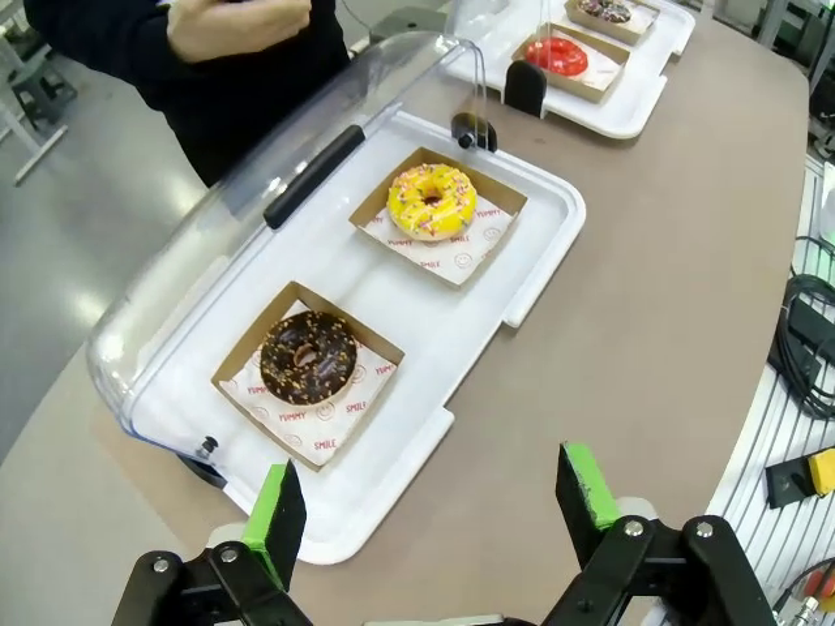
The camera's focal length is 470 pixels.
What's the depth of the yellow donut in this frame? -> ~50.6 centimetres
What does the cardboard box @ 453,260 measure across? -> ~14.4 centimetres
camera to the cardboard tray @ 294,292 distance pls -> ~46.2 centimetres
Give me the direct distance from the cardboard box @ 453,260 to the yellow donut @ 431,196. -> ~8.1 centimetres
